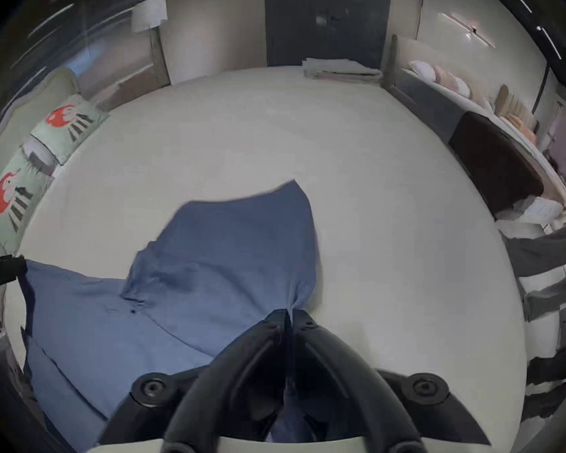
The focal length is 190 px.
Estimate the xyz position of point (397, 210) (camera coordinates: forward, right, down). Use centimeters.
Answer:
(20.9, 14.4, -2.0)

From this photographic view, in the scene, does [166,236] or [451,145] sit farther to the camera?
[451,145]

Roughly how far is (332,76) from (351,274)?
70.6cm

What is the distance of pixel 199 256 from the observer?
0.555 feet

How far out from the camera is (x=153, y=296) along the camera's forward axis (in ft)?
0.485

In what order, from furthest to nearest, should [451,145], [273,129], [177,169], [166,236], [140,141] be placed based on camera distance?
[451,145]
[140,141]
[273,129]
[177,169]
[166,236]

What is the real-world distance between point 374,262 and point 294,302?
0.306ft

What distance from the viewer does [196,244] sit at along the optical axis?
0.177 m

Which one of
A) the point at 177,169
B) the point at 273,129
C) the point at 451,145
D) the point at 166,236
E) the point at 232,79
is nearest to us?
the point at 166,236

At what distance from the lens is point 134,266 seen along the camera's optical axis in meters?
0.166

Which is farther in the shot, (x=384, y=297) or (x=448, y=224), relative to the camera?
(x=448, y=224)

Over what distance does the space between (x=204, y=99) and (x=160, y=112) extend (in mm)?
155

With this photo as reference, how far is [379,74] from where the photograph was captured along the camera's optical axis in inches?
19.83

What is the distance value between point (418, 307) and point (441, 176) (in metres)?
0.249

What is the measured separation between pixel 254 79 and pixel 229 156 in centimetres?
53.9

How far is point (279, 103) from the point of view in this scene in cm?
39.5

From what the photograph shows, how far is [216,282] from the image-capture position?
0.153m

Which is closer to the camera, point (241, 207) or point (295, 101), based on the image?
point (241, 207)

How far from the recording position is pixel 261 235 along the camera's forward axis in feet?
0.585

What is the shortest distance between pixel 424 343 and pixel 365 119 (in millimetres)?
418

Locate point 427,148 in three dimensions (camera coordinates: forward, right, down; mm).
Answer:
(297, 299, -166)

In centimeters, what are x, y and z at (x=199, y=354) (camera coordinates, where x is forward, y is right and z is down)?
(12.2, -6.9, 10.3)

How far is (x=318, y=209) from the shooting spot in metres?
0.212
